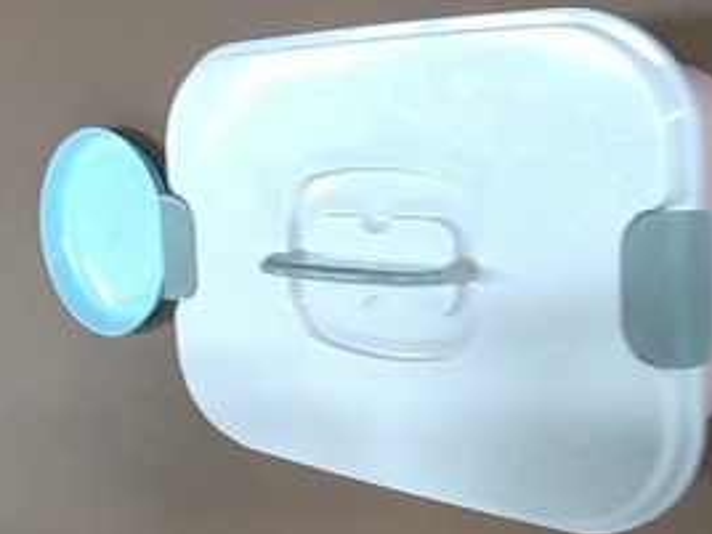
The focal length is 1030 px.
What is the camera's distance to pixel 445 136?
19.21 inches

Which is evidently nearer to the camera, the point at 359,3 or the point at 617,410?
the point at 617,410

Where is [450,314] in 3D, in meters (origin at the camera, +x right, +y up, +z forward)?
(0.046, -0.023, 0.504)

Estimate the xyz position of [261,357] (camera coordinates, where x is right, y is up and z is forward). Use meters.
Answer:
(-0.054, -0.051, 0.593)

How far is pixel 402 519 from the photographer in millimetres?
742

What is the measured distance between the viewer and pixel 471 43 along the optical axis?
468mm

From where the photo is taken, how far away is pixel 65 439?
3.321 ft

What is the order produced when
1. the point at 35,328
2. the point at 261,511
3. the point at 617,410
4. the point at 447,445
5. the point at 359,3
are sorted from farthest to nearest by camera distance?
1. the point at 35,328
2. the point at 261,511
3. the point at 359,3
4. the point at 447,445
5. the point at 617,410

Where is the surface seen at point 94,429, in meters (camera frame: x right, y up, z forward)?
(-0.247, -0.152, 0.975)

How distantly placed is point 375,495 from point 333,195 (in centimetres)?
29.6

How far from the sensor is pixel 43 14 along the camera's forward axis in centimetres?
94.3

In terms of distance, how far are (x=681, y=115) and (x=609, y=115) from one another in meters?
0.029

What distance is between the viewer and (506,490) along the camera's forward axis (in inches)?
19.71

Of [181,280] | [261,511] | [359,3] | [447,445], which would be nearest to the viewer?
[447,445]

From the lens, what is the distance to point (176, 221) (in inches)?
24.45

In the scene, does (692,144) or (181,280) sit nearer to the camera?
(692,144)

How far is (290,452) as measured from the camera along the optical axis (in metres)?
0.593

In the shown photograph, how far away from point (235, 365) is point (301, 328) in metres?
0.061

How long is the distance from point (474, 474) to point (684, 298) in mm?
147

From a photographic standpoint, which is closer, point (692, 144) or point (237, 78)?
point (692, 144)

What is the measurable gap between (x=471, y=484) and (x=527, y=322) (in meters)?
0.093

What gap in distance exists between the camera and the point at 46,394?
1023mm

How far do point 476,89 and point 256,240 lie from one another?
0.171 meters
